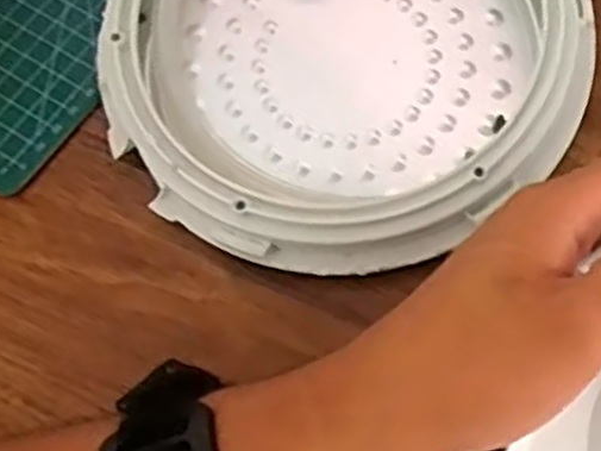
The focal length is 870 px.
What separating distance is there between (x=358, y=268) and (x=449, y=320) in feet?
0.310

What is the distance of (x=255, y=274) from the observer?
34.6 centimetres

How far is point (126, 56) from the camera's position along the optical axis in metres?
0.360

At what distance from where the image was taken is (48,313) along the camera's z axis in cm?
35.5

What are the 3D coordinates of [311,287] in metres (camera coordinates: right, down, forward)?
(0.006, 0.024, 0.342)

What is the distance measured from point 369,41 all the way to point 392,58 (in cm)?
1.3

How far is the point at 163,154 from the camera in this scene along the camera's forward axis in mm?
343

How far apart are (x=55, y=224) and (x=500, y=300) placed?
0.199 metres

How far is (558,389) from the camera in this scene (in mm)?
232

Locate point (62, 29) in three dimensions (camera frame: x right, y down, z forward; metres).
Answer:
(-0.100, -0.085, 0.395)

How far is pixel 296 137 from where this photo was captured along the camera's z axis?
0.366 m

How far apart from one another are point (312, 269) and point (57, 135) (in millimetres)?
126

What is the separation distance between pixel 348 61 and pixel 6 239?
0.154 m

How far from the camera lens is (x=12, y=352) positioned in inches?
13.88

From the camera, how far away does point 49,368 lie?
13.78 inches

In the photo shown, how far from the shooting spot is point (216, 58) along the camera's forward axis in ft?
1.243

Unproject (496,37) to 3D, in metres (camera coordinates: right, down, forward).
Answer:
(0.086, -0.082, 0.368)

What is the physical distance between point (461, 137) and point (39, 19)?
0.620 feet
